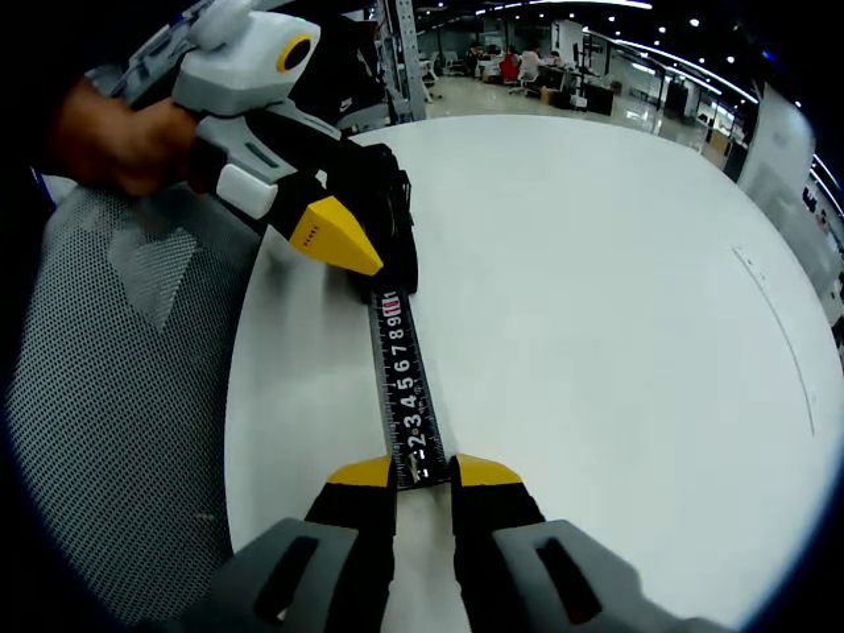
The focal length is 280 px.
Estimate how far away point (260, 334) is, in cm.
18.2
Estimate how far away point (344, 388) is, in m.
0.153
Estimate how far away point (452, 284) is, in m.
0.187
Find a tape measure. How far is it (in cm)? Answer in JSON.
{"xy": [412, 429], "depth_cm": 12.2}
